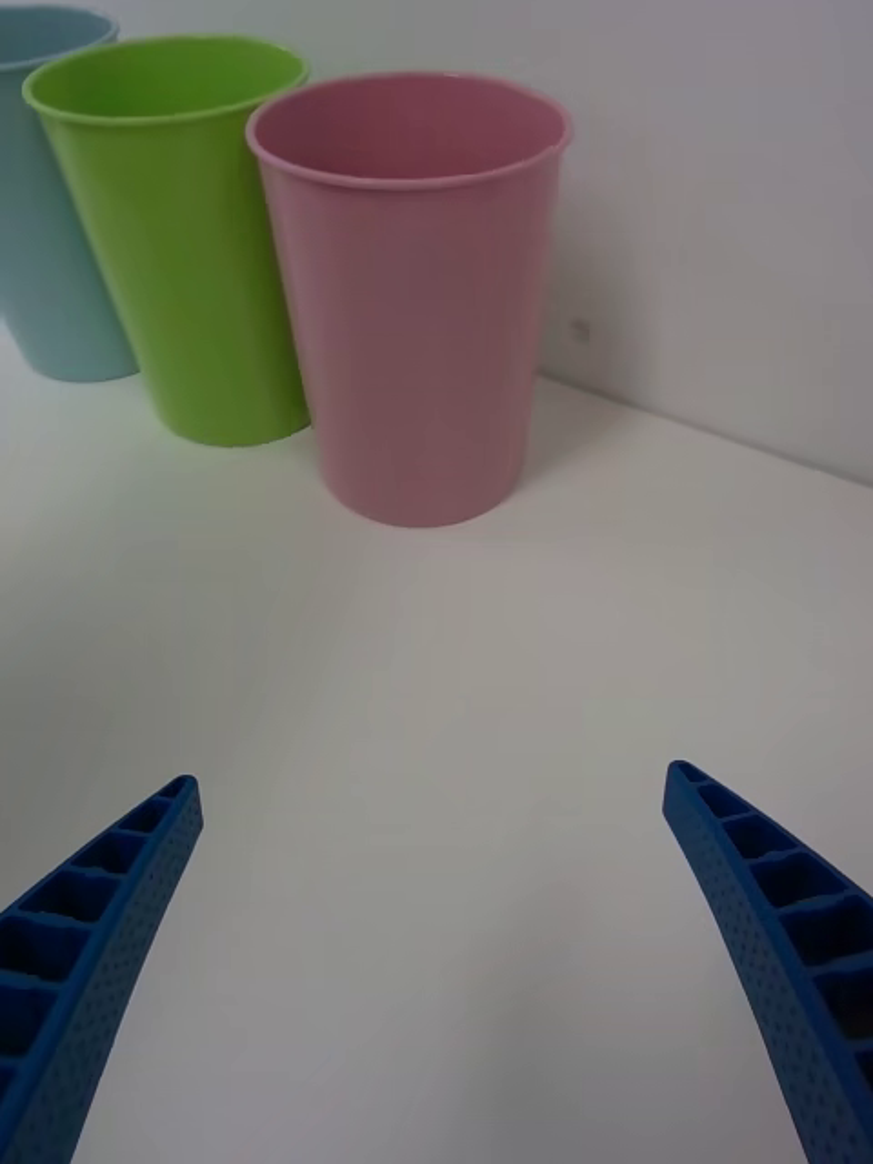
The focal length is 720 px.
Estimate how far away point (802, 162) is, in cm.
39.9
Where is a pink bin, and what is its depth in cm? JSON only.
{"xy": [413, 251], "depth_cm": 33.5}
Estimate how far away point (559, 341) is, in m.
0.560
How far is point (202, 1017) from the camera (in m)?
0.298
